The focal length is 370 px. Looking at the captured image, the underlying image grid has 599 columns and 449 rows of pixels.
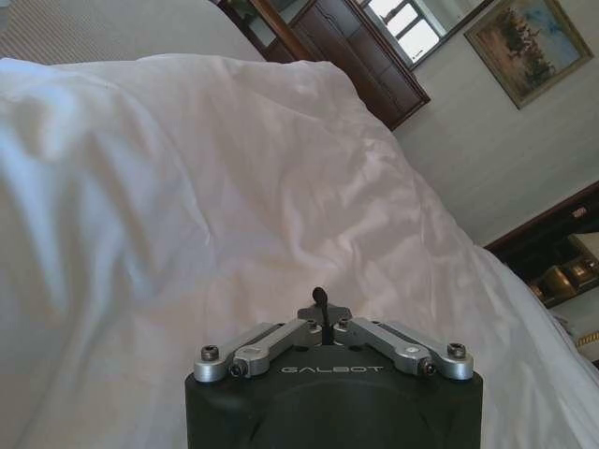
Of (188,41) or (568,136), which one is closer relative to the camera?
(188,41)

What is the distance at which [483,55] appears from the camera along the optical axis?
3017mm

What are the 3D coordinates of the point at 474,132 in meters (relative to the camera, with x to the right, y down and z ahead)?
(1.543, -0.876, 3.281)

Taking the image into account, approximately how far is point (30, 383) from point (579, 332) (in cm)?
284.1

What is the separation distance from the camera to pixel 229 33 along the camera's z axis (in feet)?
4.249

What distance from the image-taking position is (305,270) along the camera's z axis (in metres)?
0.355

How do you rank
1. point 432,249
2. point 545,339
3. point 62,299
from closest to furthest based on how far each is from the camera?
1. point 62,299
2. point 432,249
3. point 545,339

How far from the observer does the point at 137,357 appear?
0.191m

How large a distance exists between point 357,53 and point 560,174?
2134mm

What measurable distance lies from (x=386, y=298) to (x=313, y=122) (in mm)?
332

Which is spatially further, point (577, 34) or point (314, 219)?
point (577, 34)

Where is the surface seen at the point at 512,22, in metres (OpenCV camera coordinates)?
(1.667, -1.640, 2.888)

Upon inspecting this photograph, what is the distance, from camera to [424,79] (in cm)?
318.3

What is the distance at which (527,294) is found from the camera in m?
1.404

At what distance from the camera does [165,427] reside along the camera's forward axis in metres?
0.176

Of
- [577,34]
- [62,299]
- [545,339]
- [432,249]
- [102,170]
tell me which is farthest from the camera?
[577,34]

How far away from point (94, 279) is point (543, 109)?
148.49 inches

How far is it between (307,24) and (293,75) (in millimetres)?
2370

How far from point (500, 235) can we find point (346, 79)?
2.879 m

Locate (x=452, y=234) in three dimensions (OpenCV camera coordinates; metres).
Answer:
(0.480, 0.013, 1.170)

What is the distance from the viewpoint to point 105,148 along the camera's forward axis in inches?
7.46

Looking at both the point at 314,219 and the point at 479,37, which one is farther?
the point at 479,37

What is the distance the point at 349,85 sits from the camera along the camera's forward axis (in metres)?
1.393
